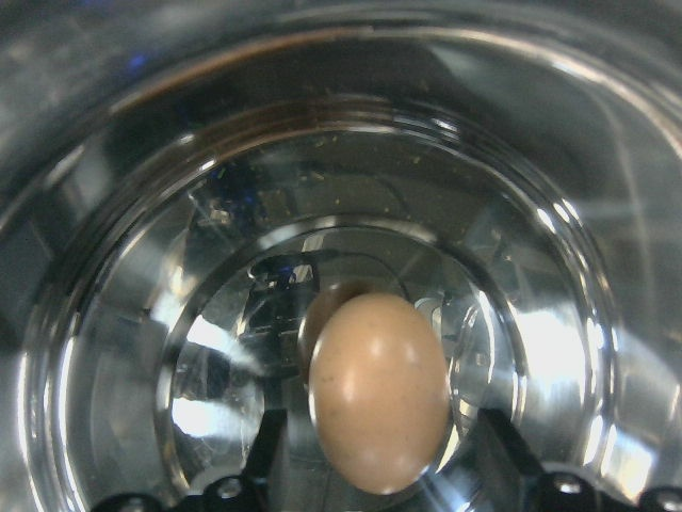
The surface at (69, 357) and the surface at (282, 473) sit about 7 centimetres from each other.
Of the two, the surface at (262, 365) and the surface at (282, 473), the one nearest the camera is the surface at (282, 473).
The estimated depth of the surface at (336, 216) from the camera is 17 centimetres.
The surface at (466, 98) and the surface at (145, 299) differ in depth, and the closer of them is the surface at (466, 98).
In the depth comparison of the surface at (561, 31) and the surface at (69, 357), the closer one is the surface at (561, 31).
